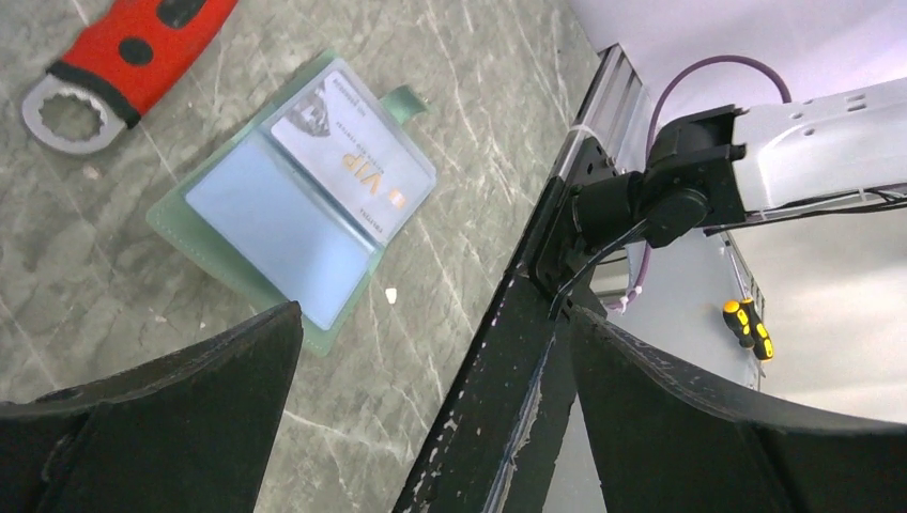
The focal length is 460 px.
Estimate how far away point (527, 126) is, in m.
0.424
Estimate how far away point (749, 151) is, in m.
0.306
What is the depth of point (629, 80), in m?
0.597
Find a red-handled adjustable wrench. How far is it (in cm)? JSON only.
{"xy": [134, 52], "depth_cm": 20.1}
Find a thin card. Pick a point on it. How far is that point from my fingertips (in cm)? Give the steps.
Where the fingertips would meet: pixel (433, 313), depth ≈ 14.9 cm
Thin card: pixel (332, 133), depth ≈ 25.5 cm
Forward = object depth − fingertip depth = 25.5 − 14.9 = 10.6 cm
Right of the fingertips ≈ -6.0 cm
Down from the fingertips ≈ -8.7 cm
Straight-line distance = √(forward² + right² + down²) = √(10.6² + (-6.0)² + (-8.7)²) = 15.0 cm
